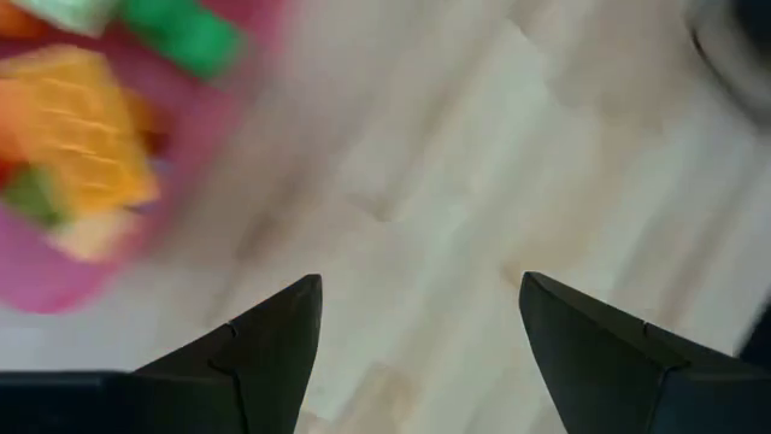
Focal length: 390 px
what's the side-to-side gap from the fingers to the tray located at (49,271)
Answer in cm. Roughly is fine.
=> Roughly 16 centimetres left for the tray located at (49,271).
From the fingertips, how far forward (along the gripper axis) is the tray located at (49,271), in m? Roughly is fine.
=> About 0.06 metres, forward only.
